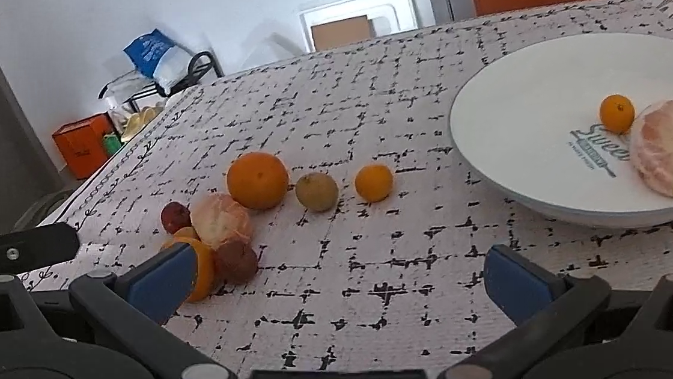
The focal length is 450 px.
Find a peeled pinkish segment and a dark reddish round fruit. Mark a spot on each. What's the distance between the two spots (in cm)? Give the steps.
Peeled pinkish segment: pixel (661, 135), depth ~ 21.0 cm
Dark reddish round fruit: pixel (237, 262), depth ~ 25.4 cm
Offset across the image ~ 25.7 cm
Depth offset = 25.4 - 21.0 = 4.4 cm
Straight-line distance = sqrt(offset across the image**2 + depth offset**2) = sqrt(25.7**2 + 4.4**2) = 26.1 cm
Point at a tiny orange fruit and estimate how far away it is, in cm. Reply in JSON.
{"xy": [618, 113], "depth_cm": 25.1}
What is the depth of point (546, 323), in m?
0.07
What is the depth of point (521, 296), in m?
0.10
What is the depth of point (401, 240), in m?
0.25
